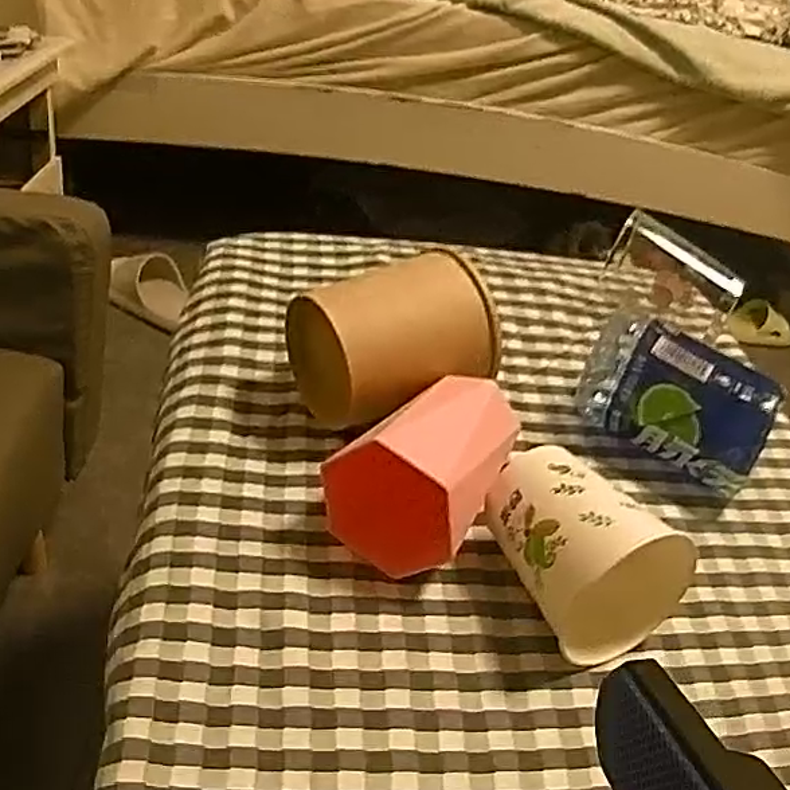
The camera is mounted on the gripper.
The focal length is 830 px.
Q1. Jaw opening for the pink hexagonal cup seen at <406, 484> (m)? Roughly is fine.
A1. Looks like 0.06 m.

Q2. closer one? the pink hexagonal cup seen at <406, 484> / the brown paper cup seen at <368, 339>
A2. That would be the pink hexagonal cup.

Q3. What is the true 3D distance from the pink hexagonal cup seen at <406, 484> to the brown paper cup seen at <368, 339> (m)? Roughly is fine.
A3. That's roughly 0.09 m.

